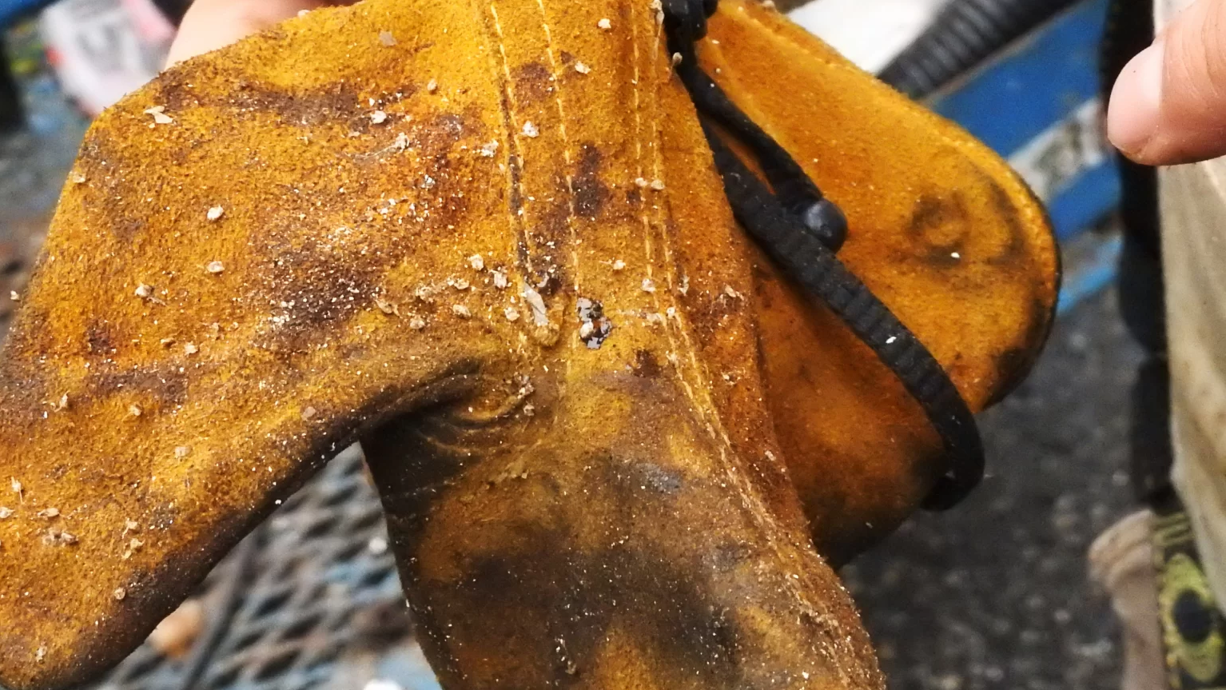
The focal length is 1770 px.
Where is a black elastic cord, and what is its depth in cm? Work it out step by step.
Location: (835, 281)
Endpoints: (678, 62), (980, 480)
Span in the image = √((980 − 678)² + (480 − 62)²) = 516 px
Physical span ≈ 7.5 cm
Depth = focal length × physical span ÷ span in the image = 1770 × 7.5 ÷ 516 = 25.7 cm
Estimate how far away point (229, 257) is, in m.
0.237
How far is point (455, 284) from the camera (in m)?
0.237
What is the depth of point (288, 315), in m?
0.234
